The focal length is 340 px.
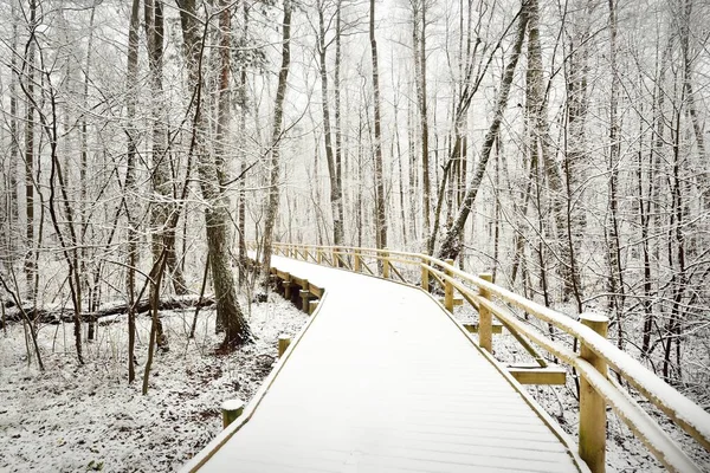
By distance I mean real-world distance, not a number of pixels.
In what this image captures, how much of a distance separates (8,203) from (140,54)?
528 centimetres

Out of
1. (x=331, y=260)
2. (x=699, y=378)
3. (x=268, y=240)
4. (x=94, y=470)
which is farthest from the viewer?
(x=331, y=260)

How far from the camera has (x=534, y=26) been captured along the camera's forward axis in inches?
348

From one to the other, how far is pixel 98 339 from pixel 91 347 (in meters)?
0.57

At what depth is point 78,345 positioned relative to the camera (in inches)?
267

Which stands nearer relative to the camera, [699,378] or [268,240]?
[699,378]

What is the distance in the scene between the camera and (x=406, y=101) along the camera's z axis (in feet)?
77.7

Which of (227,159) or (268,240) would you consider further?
(268,240)

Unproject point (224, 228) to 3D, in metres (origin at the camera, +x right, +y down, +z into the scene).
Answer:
(-2.91, -0.17, 7.60)

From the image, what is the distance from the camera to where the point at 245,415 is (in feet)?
9.11

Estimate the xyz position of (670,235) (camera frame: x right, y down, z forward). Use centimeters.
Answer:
(557, -1, 603)

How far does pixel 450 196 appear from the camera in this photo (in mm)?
17516

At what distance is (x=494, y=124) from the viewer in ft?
32.1

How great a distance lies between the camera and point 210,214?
727cm

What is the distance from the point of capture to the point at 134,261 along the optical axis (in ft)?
20.9

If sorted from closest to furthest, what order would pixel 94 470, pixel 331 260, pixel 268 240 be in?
pixel 94 470
pixel 268 240
pixel 331 260

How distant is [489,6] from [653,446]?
48.8 ft

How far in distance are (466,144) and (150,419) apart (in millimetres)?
17332

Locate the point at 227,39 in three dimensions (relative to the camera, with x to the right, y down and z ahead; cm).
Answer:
(-266, -411, 714)

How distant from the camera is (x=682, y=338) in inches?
264

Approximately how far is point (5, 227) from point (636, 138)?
532 inches

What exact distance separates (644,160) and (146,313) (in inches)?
544

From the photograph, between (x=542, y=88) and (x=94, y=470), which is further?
(x=542, y=88)
